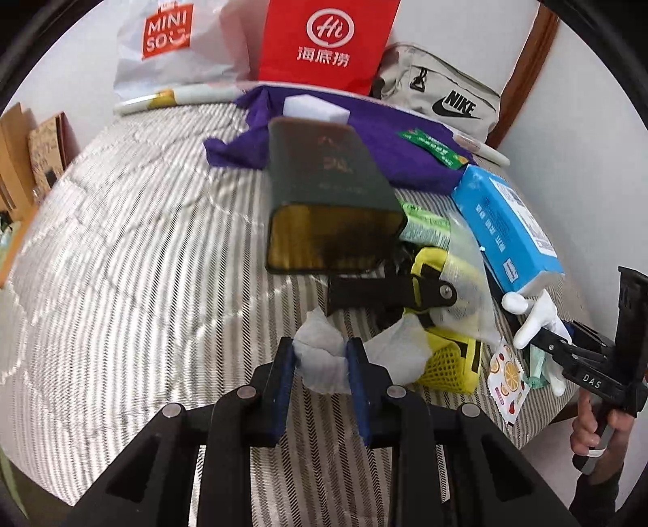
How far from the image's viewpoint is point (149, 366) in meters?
0.12

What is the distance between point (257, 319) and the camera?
14.7cm

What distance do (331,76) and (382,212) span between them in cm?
41.9

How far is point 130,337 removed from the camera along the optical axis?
119 mm

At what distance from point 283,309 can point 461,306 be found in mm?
124

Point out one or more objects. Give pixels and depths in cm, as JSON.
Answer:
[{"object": "crumpled tissue", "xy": [320, 365], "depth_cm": 11.4}]

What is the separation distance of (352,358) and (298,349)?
29mm

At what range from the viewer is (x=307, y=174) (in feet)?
0.43

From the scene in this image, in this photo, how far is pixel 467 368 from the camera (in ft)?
0.45

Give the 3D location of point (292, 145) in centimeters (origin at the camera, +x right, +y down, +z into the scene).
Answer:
(-1.8, -9.0, 14.7)

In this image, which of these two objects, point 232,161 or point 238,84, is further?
point 238,84

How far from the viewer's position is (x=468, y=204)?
253mm

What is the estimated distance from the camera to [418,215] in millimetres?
183

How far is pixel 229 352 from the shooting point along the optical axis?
0.13m

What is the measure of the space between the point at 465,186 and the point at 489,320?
180 mm

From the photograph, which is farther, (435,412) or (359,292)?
(359,292)

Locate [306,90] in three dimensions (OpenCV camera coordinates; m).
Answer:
(-0.021, -0.301, 0.309)

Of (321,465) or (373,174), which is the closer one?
(321,465)
